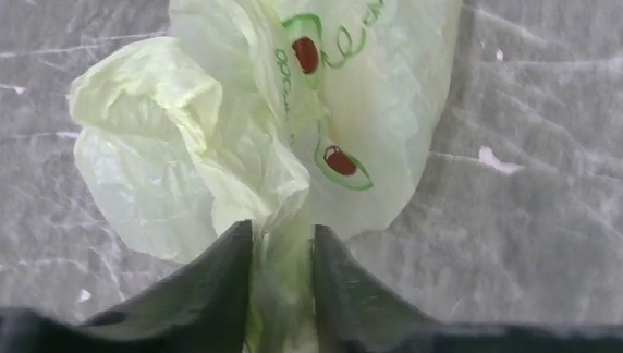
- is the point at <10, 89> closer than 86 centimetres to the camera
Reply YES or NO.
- YES
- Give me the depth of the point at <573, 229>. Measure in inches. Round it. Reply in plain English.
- Relative to the camera, the point at <573, 229> sits at a depth of 12 inches.
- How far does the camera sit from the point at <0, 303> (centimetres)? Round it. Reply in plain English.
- The point at <0, 303> appears at a camera distance of 44 centimetres.
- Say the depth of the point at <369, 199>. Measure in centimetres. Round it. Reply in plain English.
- The point at <369, 199> appears at a camera distance of 27 centimetres.
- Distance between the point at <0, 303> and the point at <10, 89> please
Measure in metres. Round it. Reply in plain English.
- Going straight from the point at <0, 303> to the point at <10, 89> covers 0.23 metres.
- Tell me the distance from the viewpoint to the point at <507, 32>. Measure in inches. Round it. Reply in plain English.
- Along the camera's viewing axis, the point at <507, 32> is 14 inches out.
